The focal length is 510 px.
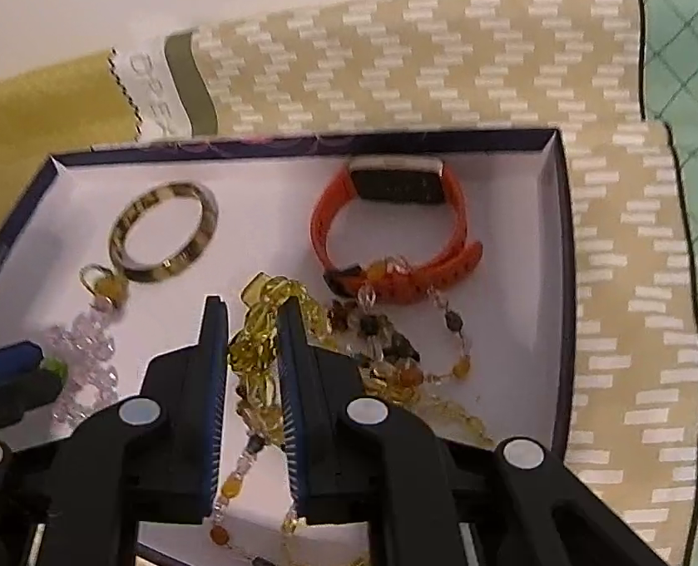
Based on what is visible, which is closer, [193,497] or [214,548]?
[193,497]

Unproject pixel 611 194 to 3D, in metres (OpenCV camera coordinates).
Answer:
(0.115, -0.032, 0.200)

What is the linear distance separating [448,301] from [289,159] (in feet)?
0.34

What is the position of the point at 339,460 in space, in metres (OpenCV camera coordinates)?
(-0.001, 0.028, 0.076)

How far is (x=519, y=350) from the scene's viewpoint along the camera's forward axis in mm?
182

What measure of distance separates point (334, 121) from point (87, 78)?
0.19m

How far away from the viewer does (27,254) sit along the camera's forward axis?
0.872ft

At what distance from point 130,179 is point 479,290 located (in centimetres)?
20.6

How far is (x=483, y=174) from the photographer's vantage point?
214mm

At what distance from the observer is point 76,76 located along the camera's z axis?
0.33 metres

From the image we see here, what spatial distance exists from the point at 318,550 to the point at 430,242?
0.423 feet

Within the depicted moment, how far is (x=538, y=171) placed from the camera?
20.7 centimetres

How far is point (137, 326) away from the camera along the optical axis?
0.23m

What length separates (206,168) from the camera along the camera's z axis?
10.12 inches

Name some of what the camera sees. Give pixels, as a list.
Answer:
- yellow chain necklace [256, 345]

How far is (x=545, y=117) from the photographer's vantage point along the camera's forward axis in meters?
0.27

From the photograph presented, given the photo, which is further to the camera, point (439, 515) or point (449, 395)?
point (449, 395)

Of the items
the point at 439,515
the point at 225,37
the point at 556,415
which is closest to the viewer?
the point at 439,515
